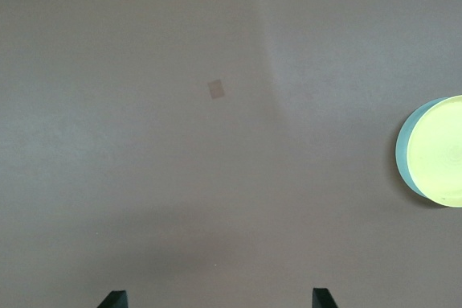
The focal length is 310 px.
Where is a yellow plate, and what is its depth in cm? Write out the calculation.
Location: (451, 141)
Endpoints: (451, 97), (451, 206)
Size in pixels = 206 - 97 = 109 px
Actual size: about 18.5 cm
Depth = focal length * actual size / size in pixels = 310 * 18.5 / 109 = 52.6 cm
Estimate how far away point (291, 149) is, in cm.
55.1
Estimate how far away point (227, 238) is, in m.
0.57
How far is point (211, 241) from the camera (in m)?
0.58
